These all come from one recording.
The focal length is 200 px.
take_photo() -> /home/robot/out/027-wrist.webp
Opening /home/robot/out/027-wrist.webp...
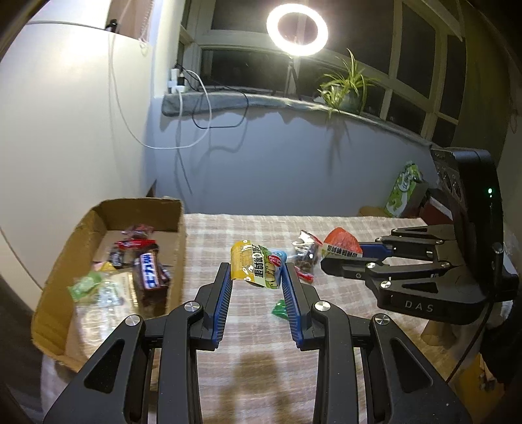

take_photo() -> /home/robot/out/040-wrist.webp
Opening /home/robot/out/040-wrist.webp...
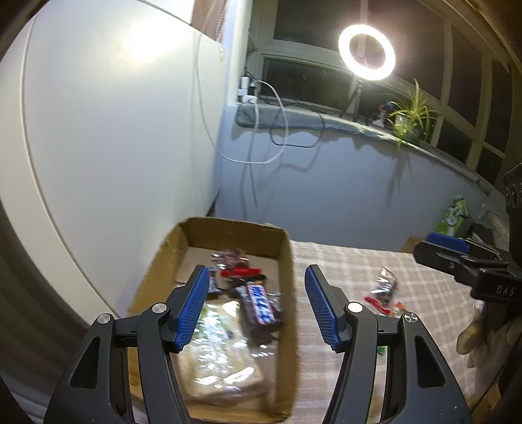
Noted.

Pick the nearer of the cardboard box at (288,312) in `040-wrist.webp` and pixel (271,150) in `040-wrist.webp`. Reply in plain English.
The closer one is the cardboard box at (288,312) in `040-wrist.webp`.
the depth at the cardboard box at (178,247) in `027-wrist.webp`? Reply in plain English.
22.0 centimeters.
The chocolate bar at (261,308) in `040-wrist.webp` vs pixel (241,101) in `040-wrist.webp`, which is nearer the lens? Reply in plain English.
That would be the chocolate bar at (261,308) in `040-wrist.webp`.
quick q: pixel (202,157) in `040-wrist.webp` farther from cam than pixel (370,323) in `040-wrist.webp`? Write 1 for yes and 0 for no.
1
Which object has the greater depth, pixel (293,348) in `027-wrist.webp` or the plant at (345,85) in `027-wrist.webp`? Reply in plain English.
The plant at (345,85) in `027-wrist.webp` is further.
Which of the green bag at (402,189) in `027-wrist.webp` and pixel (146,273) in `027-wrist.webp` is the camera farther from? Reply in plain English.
The green bag at (402,189) in `027-wrist.webp` is farther.
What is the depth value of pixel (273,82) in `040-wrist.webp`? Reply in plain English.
The camera is 117.3 centimeters from pixel (273,82) in `040-wrist.webp`.
